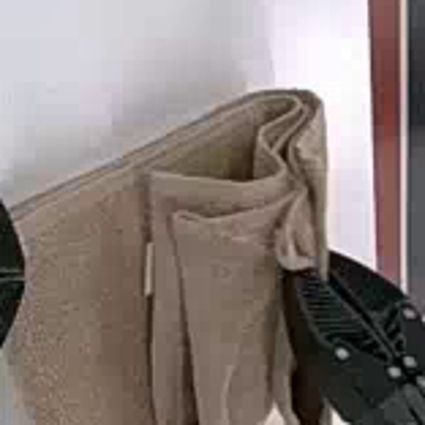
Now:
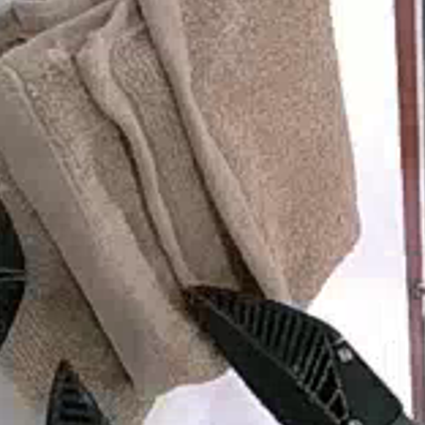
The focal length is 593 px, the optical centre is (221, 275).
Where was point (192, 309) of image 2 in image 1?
moved
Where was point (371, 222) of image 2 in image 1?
hidden
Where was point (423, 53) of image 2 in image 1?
[407, 98]
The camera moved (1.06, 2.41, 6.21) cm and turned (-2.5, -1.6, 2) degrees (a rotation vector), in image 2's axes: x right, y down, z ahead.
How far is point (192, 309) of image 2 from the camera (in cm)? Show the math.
In image 1: it moved, so can't triangulate
Depth by eye: about 23.4 cm
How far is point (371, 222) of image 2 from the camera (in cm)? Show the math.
In image 1: hidden, so can't triangulate
Depth by eye: about 50.0 cm
